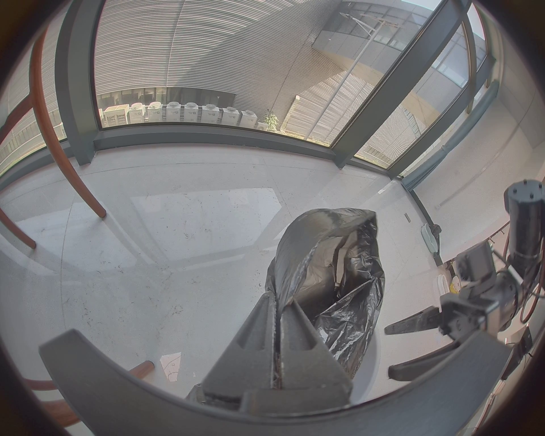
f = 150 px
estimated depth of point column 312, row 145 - 0.92 metres
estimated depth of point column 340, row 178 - 0.95 metres
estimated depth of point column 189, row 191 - 0.45 metres
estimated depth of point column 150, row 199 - 0.37 metres
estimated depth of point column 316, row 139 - 0.94 metres
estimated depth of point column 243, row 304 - 0.35 metres
